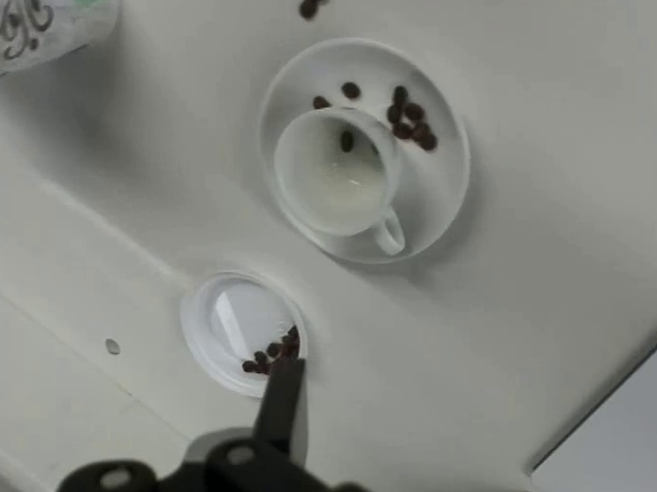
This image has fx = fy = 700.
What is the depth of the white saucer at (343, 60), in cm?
37.7
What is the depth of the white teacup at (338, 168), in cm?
39.4
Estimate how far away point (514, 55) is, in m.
0.343
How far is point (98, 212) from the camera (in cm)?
49.0
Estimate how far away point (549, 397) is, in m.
0.417
